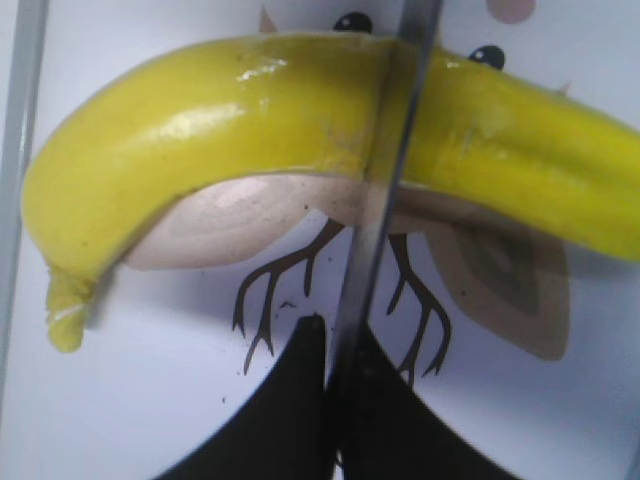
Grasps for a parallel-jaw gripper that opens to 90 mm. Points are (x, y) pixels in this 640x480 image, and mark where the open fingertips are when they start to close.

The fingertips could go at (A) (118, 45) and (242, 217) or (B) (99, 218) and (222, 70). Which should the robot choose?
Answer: A

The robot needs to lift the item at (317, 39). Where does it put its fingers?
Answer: [[93, 58], [218, 227]]

